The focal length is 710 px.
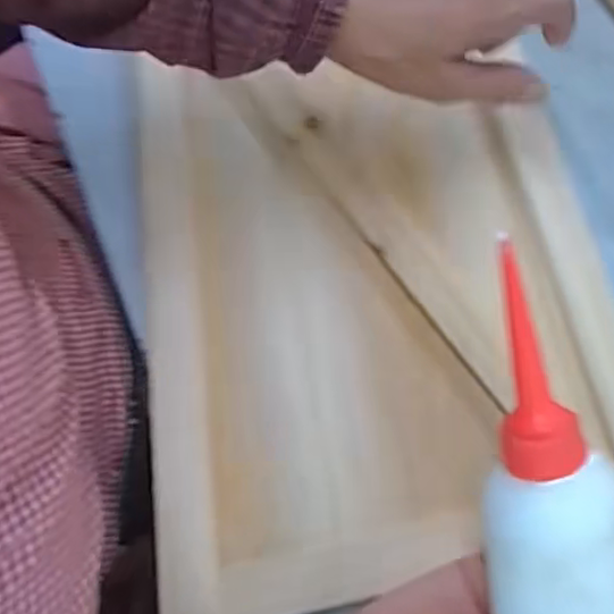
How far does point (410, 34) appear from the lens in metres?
0.302

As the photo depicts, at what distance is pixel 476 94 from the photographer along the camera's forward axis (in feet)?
1.088

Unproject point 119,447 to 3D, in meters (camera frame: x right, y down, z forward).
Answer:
(-0.093, 0.071, 0.396)

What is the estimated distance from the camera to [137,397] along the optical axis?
409 mm

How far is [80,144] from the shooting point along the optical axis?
441 millimetres

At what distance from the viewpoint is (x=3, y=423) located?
0.822 ft

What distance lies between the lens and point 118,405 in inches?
15.70

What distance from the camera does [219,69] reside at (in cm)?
32.3

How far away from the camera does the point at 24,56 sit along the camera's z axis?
20.68 inches

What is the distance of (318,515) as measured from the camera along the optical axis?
35.9 cm
